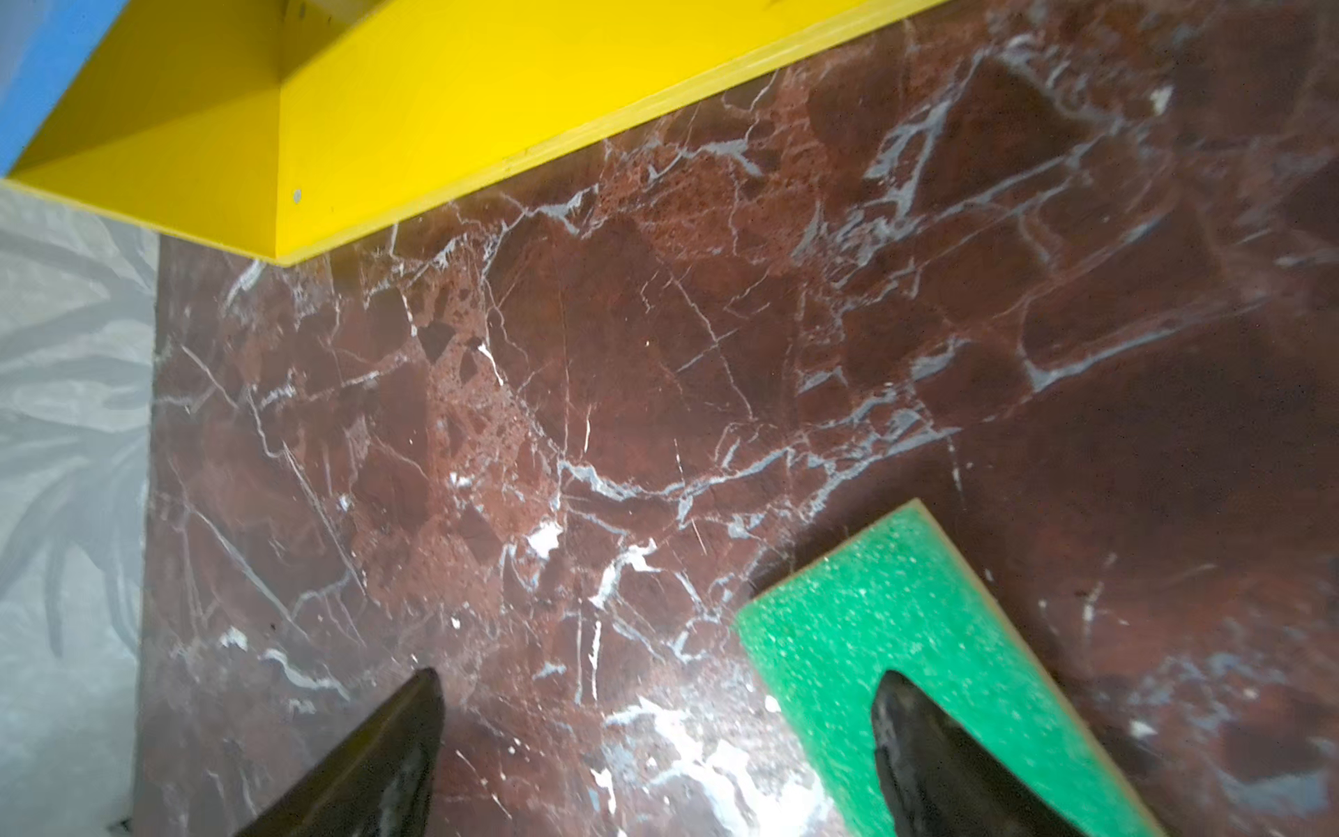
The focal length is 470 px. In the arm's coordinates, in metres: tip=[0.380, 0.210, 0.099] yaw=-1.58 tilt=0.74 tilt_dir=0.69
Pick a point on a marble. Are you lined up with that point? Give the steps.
Marble: pixel (959, 271)
Spot straight below the gripper: (763, 602)
Gap right in the picture ≈ 0.059 m
Gap up in the picture ≈ 0.100 m
Picture right, in the arm's axes = (cos(yaw), sin(yaw)) = (cos(-1.58), sin(-1.58)) = (-0.009, -1.000)
Picture up, in the arm's axes = (-sin(yaw), cos(yaw)) = (1.000, -0.009)
Move = gap right * picture right + gap up * picture up = 0.059 * (-0.009, -1.000) + 0.100 * (1.000, -0.009) = (0.099, -0.060) m
Goal = tip + move = (0.380, 0.210) + (0.099, -0.060) = (0.479, 0.150) m
Length of the move = sqrt(0.099^2 + (-0.060)^2) = 0.116 m
Lined up (within 0.02 m)? 0.116 >= 0.02, so no
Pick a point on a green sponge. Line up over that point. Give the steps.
Green sponge: pixel (895, 605)
Spot straight below the gripper: (763, 602)
Gap right in the picture ≈ 0.039 m
Gap up in the picture ≈ 0.005 m
Picture right, in the arm's axes = (cos(yaw), sin(yaw)) = (cos(-1.58), sin(-1.58)) = (-0.009, -1.000)
Picture up, in the arm's axes = (-sin(yaw), cos(yaw)) = (1.000, -0.009)
Move = gap right * picture right + gap up * picture up = 0.039 * (-0.009, -1.000) + 0.005 * (1.000, -0.009) = (0.005, -0.039) m
Goal = tip + move = (0.380, 0.210) + (0.005, -0.039) = (0.385, 0.171) m
Length of the move = sqrt(0.005^2 + (-0.039)^2) = 0.039 m
Already lined up (within 0.02 m)? 0.039 >= 0.02, so no
